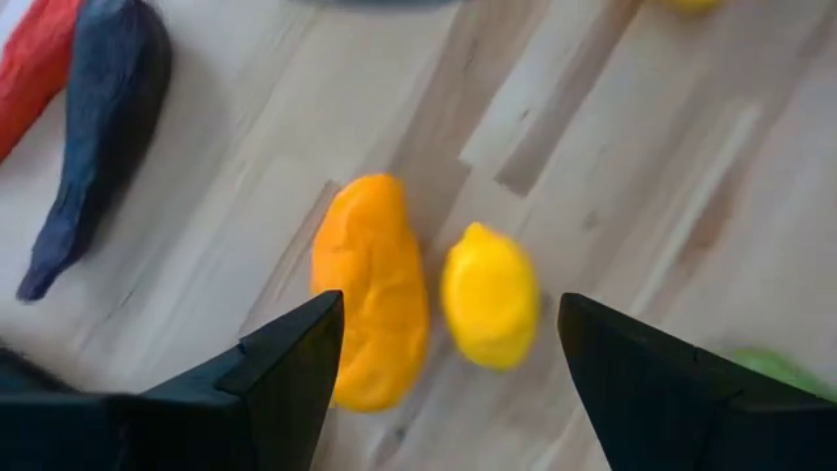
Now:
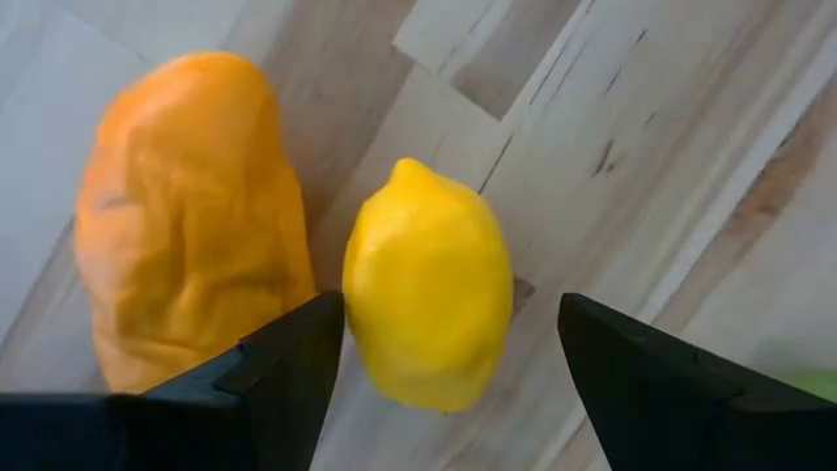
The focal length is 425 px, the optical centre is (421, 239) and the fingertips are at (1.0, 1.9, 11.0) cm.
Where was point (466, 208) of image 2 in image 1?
[510, 251]
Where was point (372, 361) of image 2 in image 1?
[459, 333]
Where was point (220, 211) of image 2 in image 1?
[387, 251]
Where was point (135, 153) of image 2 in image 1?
[350, 224]
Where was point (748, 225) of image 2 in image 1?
[690, 256]
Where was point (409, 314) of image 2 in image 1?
[479, 307]
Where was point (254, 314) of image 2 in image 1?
[401, 306]
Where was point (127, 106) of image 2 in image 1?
[343, 202]
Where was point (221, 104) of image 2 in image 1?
[385, 199]
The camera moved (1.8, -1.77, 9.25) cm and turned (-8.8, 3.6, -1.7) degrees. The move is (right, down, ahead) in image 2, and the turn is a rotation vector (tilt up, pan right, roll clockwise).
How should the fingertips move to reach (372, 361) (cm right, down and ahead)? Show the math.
In image 1: (459, 333)
Lens distortion: small
With the camera's turn undone = (459, 333) rotated by (8.8, -3.6, 1.7) degrees = (430, 267)
Shift in y = 267 - 361 = -94 px
Pixels from centre = 267 - 239 = 28 px
Depth = (focal length · move down - pixels from centre · move ahead) / shift = (425 · (-1.77) - 28 · 9.25) / (-94) = (-752.25 - 259) / (-94) = -1011.25 / (-94) = 10.8 cm
Right of the camera = (x - centre x) · depth / focal length = (372 - 421) · 10.8 / 425 = -1.2 cm
Down from the camera = (y - centre y) · depth / focal length = (361 - 239) · 10.8 / 425 = 3.1 cm
Offset = (right, down, depth) - fingertips = (-1.2, 3.1, 10.8) - (1.0, 1.9, 11.0) = (-2.2, 1.2, -0.2) cm
If I closed now, would that point be between the fingertips? maybe
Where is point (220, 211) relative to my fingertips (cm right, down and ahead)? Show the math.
In image 1: (387, 251)
Lens distortion: small
With the camera's turn undone = (387, 251) rotated by (8.8, -3.6, 1.7) degrees = (360, 184)
Shift in x = 360 - 220 = 140 px
Pixels from centre = 360 - 421 = -61 px
Depth = (focal length · move right - pixels from centre · move ahead) / shift = (425 · 1.8 - (-61) · 9.25) / 140 = (765 - (-564.25)) / 140 = 1329.25 / 140 = 9.5 cm
Right of the camera = (x - centre x) · depth / focal length = (220 - 421) · 9.5 / 425 = -4.5 cm
Down from the camera = (y - centre y) · depth / focal length = (211 - 239) · 9.5 / 425 = -0.6 cm
Offset = (right, down, depth) - fingertips = (-4.5, -0.6, 9.5) - (1.0, 1.9, 11.0) = (-5.5, -2.5, -1.5) cm
If I closed now, would that point be between the fingertips? no
